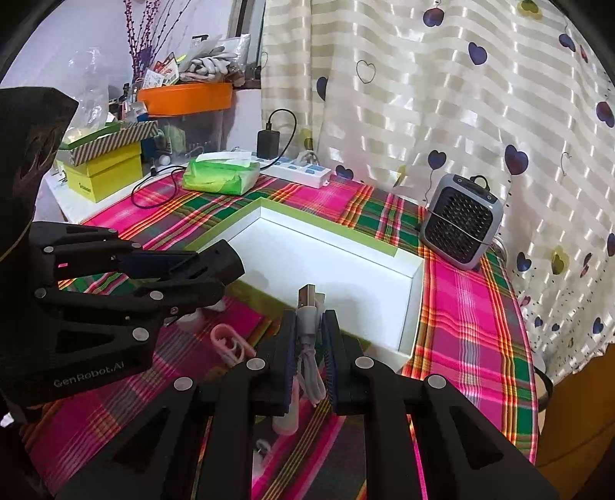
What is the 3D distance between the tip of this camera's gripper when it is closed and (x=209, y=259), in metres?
0.073

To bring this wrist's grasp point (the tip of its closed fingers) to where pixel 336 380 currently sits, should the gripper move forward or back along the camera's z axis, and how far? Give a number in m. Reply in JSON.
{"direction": "back", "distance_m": 0.056}

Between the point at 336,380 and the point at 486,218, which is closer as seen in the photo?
the point at 336,380

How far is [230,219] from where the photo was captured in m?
0.283

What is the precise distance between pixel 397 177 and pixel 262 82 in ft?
1.349

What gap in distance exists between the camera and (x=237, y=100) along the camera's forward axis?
0.545m

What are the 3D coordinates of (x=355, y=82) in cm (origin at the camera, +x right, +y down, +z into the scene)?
(9.9, -35.7, 37.6)

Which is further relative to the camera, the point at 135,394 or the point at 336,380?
the point at 135,394

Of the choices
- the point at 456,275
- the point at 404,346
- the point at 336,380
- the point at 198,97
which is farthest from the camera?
the point at 198,97

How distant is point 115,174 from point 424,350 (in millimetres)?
620

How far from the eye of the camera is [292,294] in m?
0.247

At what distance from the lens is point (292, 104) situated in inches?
18.65

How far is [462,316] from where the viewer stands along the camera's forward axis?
0.250 metres

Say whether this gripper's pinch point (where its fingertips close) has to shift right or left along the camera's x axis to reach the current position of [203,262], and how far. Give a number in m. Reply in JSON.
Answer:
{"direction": "left", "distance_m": 0.066}

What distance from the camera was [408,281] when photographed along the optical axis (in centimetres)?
28.5

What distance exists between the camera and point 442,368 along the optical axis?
193 millimetres

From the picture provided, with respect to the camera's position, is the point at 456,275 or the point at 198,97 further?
the point at 198,97

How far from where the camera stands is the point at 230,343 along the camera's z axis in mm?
180

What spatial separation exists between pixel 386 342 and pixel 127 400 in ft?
0.810

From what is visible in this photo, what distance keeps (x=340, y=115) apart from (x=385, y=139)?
0.362 ft

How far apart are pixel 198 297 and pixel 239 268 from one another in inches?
1.37

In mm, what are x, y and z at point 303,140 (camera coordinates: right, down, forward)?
(-6, -283, 525)

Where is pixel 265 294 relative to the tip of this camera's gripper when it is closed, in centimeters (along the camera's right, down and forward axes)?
(-3.6, -0.5, 6.9)

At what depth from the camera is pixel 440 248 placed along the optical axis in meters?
0.336

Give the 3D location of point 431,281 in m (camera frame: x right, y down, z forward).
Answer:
(0.173, 0.032, 0.296)

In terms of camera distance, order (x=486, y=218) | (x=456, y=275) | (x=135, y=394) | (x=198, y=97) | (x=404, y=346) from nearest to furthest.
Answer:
(x=135, y=394), (x=404, y=346), (x=486, y=218), (x=456, y=275), (x=198, y=97)

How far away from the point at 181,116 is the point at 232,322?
1.690ft
